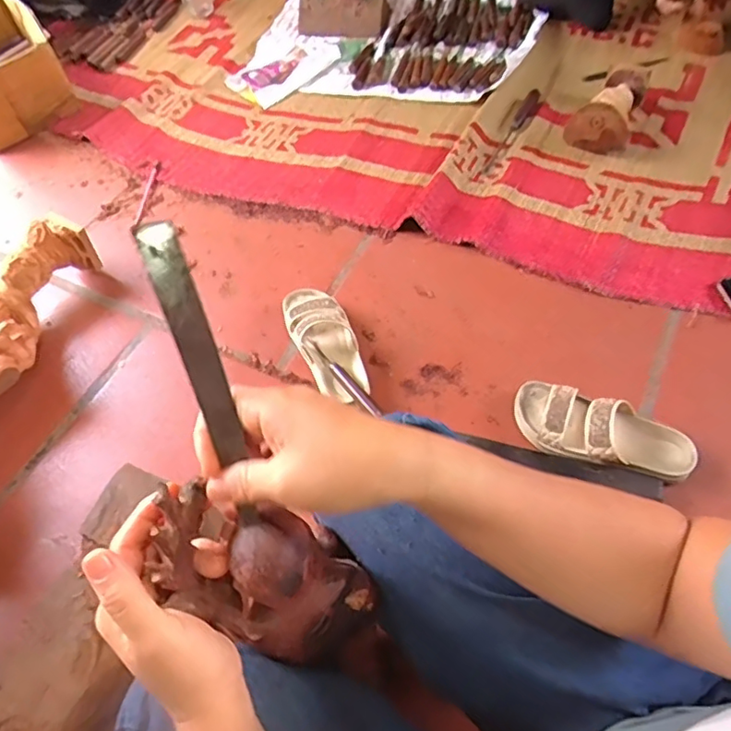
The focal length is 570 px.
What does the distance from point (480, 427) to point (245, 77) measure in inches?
38.83

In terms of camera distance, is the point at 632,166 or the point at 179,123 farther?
the point at 179,123

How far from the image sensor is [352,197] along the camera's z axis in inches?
41.26

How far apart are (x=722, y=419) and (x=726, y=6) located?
0.867 meters

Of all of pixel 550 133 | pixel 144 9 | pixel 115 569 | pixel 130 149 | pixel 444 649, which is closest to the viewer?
pixel 115 569

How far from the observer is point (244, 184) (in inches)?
43.03

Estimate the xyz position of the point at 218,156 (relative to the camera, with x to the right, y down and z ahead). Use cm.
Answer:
(-29.9, -42.5, 115.1)

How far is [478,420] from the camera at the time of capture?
2.595 feet

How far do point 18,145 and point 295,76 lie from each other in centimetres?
61.6

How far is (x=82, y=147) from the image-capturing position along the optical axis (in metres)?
1.200

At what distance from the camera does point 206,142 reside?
1.179 meters

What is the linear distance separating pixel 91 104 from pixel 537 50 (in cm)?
96.9

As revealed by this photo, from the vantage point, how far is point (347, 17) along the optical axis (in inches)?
51.55

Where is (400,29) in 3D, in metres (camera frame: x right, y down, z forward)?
(0.079, -0.765, 1.287)

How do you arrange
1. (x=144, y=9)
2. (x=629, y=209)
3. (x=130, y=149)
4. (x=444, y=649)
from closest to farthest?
1. (x=444, y=649)
2. (x=629, y=209)
3. (x=130, y=149)
4. (x=144, y=9)

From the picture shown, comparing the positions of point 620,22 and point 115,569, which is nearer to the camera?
point 115,569

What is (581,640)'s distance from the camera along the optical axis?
382 millimetres

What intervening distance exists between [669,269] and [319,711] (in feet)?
2.697

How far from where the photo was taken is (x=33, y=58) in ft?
3.788

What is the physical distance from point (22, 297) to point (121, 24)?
0.939 metres

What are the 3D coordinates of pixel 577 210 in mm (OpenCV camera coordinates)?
(368, -269, 985)

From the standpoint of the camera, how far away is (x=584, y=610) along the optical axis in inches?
13.55
